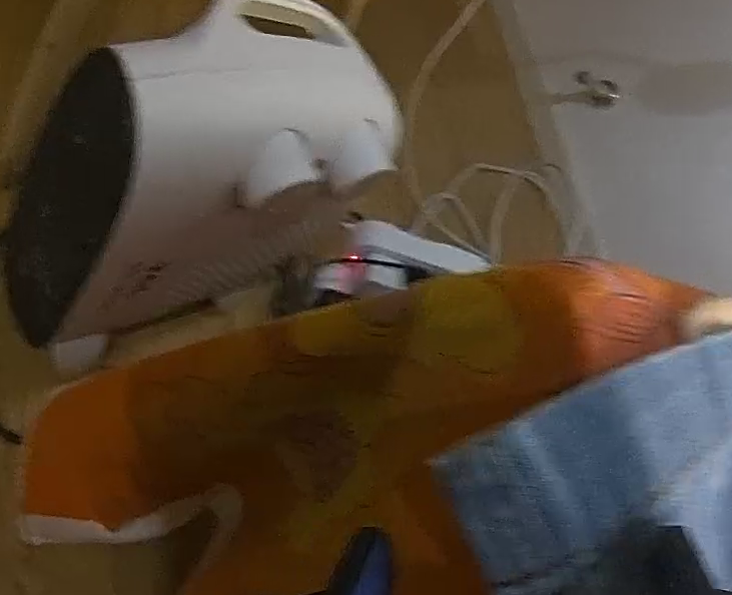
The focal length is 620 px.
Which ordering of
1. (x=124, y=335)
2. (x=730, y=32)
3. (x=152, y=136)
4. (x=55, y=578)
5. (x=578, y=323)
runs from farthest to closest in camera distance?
(x=730, y=32) > (x=124, y=335) > (x=55, y=578) > (x=152, y=136) > (x=578, y=323)

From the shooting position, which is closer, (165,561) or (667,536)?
(667,536)

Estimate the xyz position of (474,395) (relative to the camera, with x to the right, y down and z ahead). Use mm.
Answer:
(24, 22, 137)

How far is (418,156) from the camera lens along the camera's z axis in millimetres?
691

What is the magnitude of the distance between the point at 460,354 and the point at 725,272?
2.126 ft

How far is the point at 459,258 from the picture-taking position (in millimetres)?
511

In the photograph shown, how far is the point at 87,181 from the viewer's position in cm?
24.1

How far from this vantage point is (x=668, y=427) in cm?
11.7

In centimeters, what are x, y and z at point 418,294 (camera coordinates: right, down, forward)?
(1.2, -0.1, 14.9)

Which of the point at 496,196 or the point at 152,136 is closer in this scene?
the point at 152,136

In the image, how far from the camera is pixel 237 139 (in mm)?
248

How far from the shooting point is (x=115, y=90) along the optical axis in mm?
218

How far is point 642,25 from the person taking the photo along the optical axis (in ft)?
2.50

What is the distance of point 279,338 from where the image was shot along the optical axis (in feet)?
0.58

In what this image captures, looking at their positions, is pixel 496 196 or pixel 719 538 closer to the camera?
pixel 719 538

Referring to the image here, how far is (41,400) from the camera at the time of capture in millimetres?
343

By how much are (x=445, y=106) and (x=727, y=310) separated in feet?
2.12

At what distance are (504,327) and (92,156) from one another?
0.19 m

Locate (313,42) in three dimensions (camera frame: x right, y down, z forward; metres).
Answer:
(-0.031, -0.126, 0.291)

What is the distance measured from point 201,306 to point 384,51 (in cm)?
45.4

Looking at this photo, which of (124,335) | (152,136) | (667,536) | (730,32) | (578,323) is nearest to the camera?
(667,536)

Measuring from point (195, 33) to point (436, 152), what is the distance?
0.50m

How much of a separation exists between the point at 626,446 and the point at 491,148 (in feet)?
2.38
